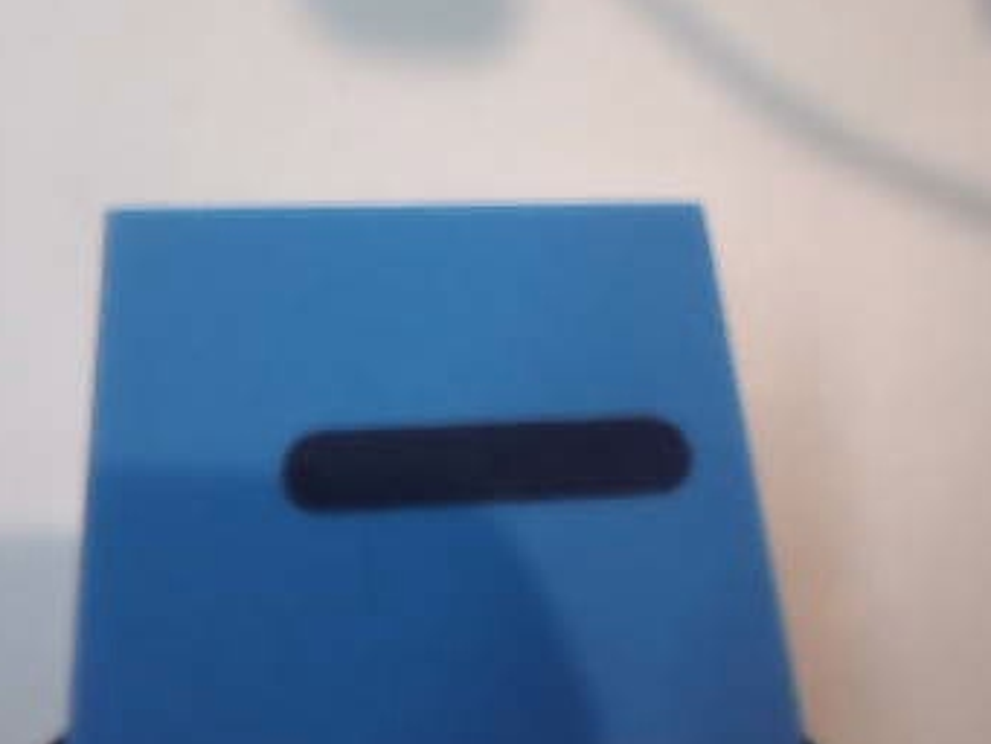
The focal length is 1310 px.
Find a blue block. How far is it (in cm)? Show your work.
Pixel: (434, 608)
Opposite edges: (84, 567), (764, 559)
Apparent size = sqrt((764 - 84)^2 + (567 - 559)^2) = 680 px
Physical size ≈ 4.9 cm
Depth = focal length * physical size / apparent size = 1310 * 4.9 / 680 = 9.4 cm
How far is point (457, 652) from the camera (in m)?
0.094
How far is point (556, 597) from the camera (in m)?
0.096
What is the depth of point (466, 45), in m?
0.167
